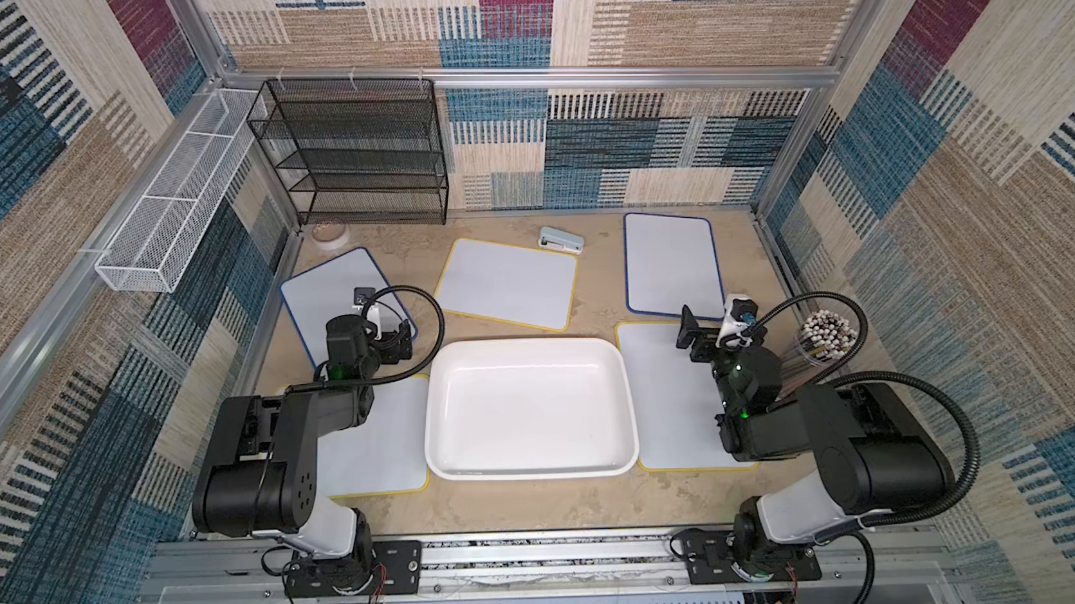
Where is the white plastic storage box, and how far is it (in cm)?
(534, 409), 89.9 cm
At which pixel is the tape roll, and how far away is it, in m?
(326, 231), 1.199 m
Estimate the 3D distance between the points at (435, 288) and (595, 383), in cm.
40.0
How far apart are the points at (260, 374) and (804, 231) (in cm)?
120.8
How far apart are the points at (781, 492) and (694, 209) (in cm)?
79.4
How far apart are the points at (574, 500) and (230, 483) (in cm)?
55.2
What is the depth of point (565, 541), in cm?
78.8
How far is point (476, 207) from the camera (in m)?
1.263
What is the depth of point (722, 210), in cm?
127.4
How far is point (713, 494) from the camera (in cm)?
82.3
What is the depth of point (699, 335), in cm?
82.7
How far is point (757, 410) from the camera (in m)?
0.732
